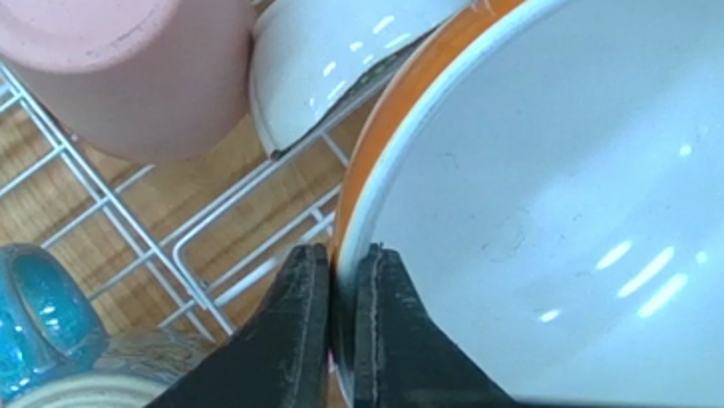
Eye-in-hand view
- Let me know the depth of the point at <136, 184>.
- Around 14.7 inches
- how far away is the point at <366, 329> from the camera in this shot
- Around 4.2 inches
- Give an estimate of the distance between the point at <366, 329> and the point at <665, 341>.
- Around 4.2 inches
